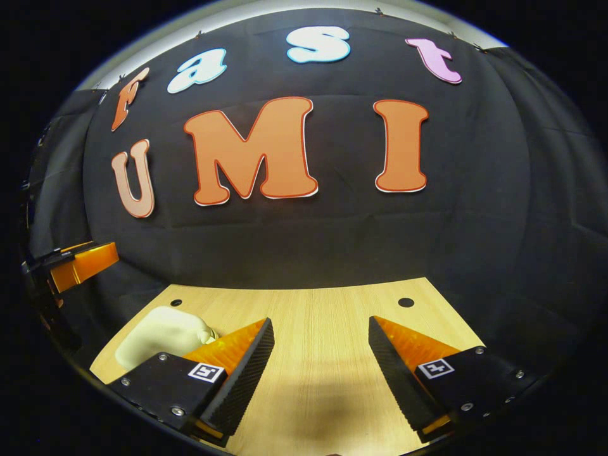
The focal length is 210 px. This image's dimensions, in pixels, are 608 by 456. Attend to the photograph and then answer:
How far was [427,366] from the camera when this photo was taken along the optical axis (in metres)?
0.062

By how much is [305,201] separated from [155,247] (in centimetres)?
58.9

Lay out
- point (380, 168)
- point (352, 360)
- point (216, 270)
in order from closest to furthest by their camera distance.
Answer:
point (352, 360) < point (380, 168) < point (216, 270)

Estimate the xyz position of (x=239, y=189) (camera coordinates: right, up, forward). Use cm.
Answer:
(-17.4, 11.8, 51.6)

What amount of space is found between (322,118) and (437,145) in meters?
0.333

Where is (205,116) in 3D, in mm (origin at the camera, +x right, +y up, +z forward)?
(-269, 342, 420)

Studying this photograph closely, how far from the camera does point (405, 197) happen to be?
51.8 cm

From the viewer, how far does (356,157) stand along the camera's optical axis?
47.1 cm

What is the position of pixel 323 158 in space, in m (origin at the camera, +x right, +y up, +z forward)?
(0.048, 0.195, 0.474)

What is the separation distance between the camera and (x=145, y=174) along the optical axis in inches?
18.98

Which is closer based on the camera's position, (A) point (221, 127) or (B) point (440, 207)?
(A) point (221, 127)

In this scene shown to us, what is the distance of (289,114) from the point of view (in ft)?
1.378

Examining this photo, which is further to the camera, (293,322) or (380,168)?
(293,322)

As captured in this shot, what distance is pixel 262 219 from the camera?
1.837ft

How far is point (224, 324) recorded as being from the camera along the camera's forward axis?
0.549 metres

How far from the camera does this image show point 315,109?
0.415m

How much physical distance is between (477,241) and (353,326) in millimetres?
537

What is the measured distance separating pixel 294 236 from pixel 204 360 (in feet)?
1.669

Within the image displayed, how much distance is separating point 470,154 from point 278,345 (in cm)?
85.9

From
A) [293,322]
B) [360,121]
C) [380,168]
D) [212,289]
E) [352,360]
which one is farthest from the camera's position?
[212,289]

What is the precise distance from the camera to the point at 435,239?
0.583 meters

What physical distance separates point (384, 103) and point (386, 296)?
67.0 centimetres

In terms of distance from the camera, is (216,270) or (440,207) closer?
(440,207)
